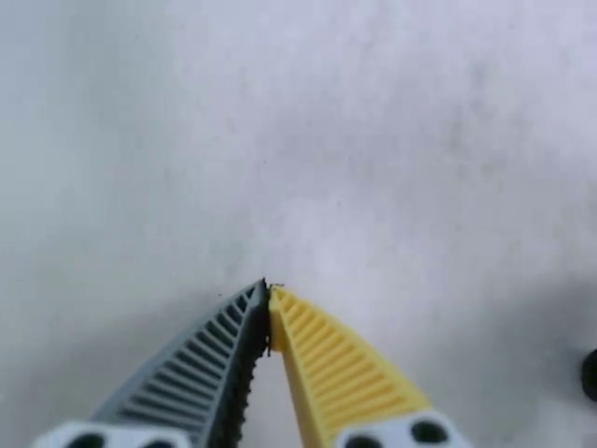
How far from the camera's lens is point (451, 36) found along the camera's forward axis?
16.2cm

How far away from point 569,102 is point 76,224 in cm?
18.6

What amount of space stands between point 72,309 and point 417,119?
14.1 centimetres

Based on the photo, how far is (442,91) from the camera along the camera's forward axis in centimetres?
15.8

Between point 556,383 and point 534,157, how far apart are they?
7.8 cm

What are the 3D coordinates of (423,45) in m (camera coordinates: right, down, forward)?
(0.047, -0.069, 0.162)

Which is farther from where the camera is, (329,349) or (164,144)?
(164,144)

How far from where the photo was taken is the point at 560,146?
15.4 cm

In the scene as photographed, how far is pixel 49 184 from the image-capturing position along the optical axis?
0.155 meters

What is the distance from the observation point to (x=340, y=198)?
152 millimetres

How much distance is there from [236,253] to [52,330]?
0.224 feet

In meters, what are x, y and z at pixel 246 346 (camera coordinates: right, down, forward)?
(-0.013, 0.029, 0.102)

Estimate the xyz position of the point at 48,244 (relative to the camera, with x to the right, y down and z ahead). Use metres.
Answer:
(-0.090, 0.006, 0.151)

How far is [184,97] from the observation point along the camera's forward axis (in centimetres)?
16.0

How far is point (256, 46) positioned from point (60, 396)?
14.3cm

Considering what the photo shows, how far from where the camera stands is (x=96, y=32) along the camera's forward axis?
165 millimetres

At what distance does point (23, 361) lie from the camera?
144mm

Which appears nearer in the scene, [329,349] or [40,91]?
[329,349]

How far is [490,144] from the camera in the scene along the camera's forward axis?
0.507 ft

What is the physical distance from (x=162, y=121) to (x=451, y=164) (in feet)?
0.354
